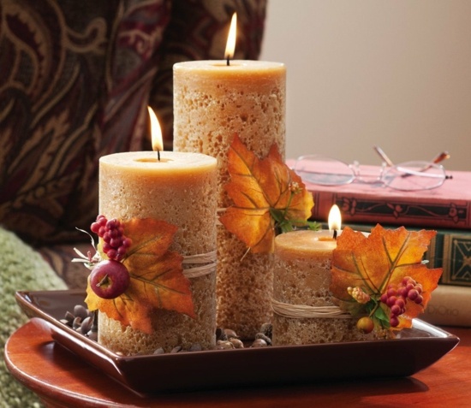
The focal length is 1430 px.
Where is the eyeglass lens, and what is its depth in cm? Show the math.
Location: (414, 176)
Edges: (383, 177), (444, 174)
Span in the image = √((444 - 383)² + (177 - 174)²) = 61 px
Actual span ≈ 5.0 cm
Depth = focal length · actual span / span in the image = 1430 · 5.0 / 61 = 117.2 cm
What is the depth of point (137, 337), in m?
0.877
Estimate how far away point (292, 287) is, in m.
0.884
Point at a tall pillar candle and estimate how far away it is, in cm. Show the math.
Location: (212, 135)
Edges: (223, 61), (246, 335)
Span in the image = √((246 - 223)² + (335 - 61)²) = 275 px
Actual span ≈ 18.1 cm
Depth = focal length · actual span / span in the image = 1430 · 18.1 / 275 = 94.1 cm
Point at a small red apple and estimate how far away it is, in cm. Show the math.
Location: (110, 279)
Edges: (90, 286), (127, 270)
Span in the image = √((127 - 90)² + (286 - 270)²) = 40 px
Actual span ≈ 2.4 cm
Depth = focal length · actual span / span in the image = 1430 · 2.4 / 40 = 85.8 cm
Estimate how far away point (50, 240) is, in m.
1.404
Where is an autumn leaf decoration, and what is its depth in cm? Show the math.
Location: (263, 198)
Edges: (236, 135), (272, 251)
Span in the image = √((272 - 236)² + (251 - 135)²) = 121 px
Actual span ≈ 7.9 cm
Depth = focal length · actual span / span in the image = 1430 · 7.9 / 121 = 93.4 cm
